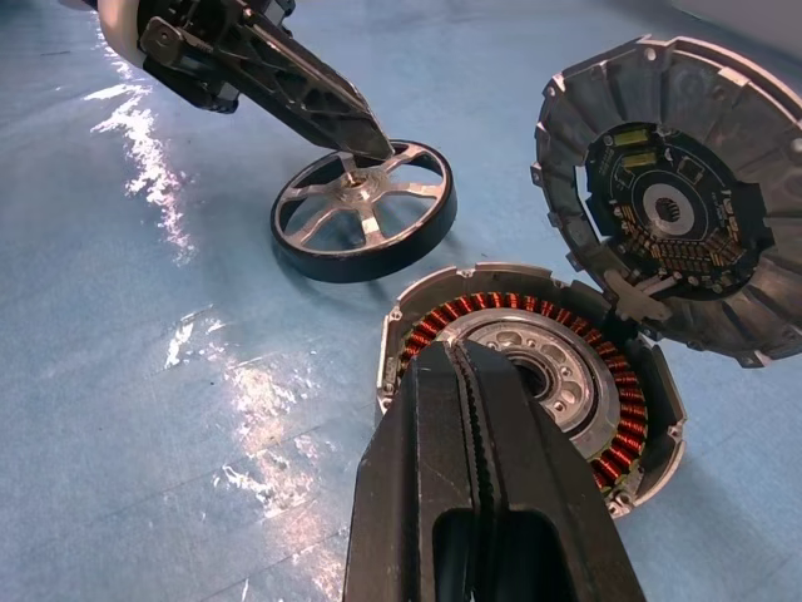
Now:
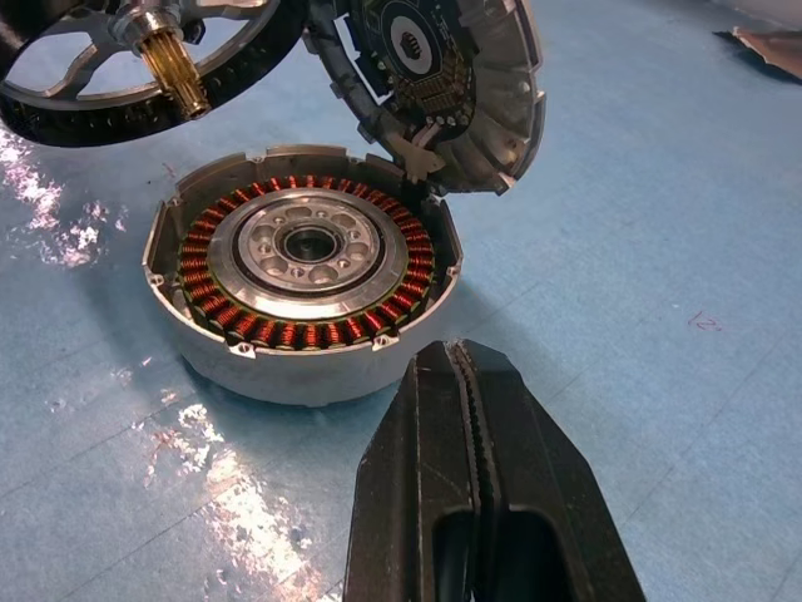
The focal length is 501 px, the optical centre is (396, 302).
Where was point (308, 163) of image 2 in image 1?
[511, 280]
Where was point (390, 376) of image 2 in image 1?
hidden
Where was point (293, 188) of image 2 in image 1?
[501, 308]
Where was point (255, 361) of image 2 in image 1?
hidden
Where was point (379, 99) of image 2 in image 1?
[602, 237]
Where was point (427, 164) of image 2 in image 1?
[650, 311]
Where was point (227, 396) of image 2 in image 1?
hidden
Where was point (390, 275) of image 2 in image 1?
[606, 425]
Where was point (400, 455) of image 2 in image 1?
on the gripper
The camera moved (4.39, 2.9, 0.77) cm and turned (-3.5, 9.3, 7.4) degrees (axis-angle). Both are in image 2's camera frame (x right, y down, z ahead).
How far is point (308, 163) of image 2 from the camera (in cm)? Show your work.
In image 1: (511, 280)
Lens distortion: small
With the camera's turn undone = (511, 280) rotated by (3.5, -9.3, -7.4) degrees = (423, 241)
Parallax in x = 423 − 308 = 115 px
Pixels from centre = 423 − 396 = 27 px
Depth = (focal length × move right − pixels from centre × move ahead) / parallax = (501 × 4.39 − 27 × 0.77) / 115 = (2199.39 − 20.79) / 115 = 2178.6 / 115 = 18.9 cm
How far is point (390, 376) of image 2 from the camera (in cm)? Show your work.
In image 1: hidden, so can't triangulate
Depth ≈ 14.4 cm
